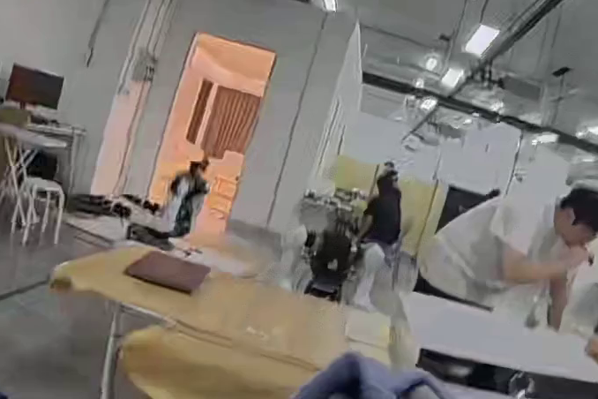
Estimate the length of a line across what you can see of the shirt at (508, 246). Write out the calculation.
True size ≈ 63.6 cm
Opposite edges: (420, 269), (557, 235)
Apparent size = sqrt((557 - 420)^2 + (269 - 235)^2) = 141 px
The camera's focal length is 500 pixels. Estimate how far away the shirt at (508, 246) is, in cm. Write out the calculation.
Depth = focal length * true size / apparent size = 500 * 63.6 / 141 = 225.5 cm
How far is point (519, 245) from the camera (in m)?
2.040
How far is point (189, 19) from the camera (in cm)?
608.0
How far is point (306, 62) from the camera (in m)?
6.199
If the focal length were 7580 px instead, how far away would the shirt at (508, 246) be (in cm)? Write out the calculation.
Depth = focal length * true size / apparent size = 7580 * 63.6 / 141 = 3419.1 cm
